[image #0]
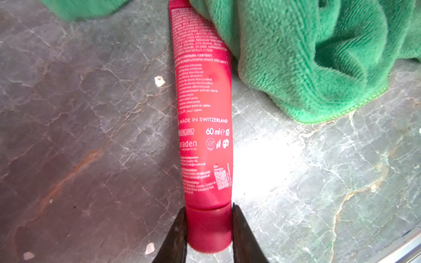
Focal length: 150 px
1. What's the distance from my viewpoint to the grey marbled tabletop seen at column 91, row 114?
roughly 10 cm
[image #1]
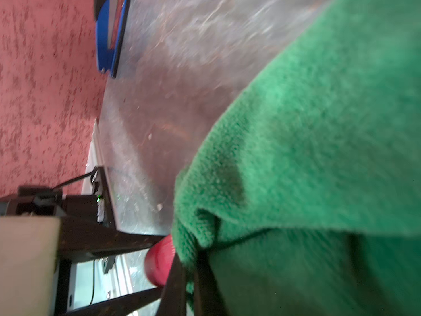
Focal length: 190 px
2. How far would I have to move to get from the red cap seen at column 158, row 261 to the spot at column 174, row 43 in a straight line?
roughly 19 cm
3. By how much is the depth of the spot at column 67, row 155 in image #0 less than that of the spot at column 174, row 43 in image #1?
9 cm
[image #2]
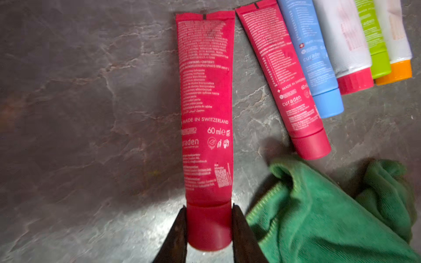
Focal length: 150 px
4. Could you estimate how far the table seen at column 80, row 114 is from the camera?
roughly 11 cm
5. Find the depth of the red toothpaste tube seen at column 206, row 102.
roughly 9 cm
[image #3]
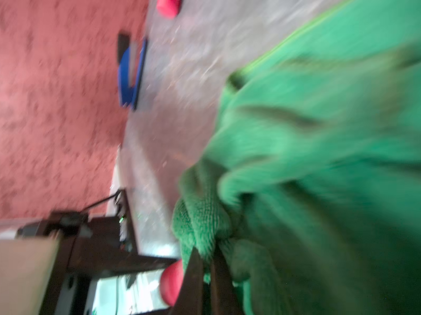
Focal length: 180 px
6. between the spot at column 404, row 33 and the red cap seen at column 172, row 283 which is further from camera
the red cap seen at column 172, row 283
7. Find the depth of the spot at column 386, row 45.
roughly 6 cm
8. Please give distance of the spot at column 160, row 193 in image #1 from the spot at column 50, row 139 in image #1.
roughly 53 cm
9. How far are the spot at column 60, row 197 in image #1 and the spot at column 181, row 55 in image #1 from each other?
roughly 29 cm
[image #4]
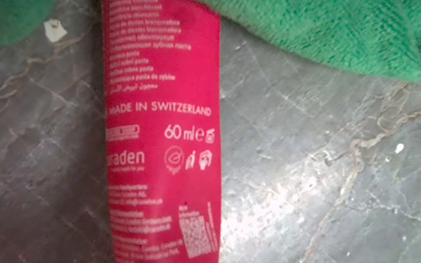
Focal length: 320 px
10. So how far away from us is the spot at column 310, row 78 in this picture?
roughly 13 cm
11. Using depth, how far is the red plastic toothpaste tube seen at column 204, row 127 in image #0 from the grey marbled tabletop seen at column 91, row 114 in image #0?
roughly 8 cm
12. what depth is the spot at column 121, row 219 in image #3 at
roughly 37 cm
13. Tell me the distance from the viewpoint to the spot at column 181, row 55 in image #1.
roughly 18 cm
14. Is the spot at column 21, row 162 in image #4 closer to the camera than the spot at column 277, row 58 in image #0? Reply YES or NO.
NO
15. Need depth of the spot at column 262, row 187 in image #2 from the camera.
roughly 15 cm
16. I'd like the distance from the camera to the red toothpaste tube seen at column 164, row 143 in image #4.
roughly 8 cm
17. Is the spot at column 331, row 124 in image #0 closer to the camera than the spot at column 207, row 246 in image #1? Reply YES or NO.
NO
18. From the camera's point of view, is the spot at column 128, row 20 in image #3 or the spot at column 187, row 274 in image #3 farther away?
the spot at column 128, row 20 in image #3
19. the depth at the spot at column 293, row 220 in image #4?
roughly 13 cm
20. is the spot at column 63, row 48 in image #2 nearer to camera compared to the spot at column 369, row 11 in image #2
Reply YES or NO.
YES
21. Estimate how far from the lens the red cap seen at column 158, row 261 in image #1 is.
roughly 13 cm
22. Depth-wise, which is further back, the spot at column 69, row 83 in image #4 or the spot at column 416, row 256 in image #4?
the spot at column 416, row 256 in image #4
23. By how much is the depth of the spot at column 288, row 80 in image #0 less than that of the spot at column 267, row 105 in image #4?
4 cm
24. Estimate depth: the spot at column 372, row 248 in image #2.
roughly 12 cm
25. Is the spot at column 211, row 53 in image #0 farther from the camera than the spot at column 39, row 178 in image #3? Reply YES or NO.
NO
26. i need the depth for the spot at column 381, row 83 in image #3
roughly 6 cm
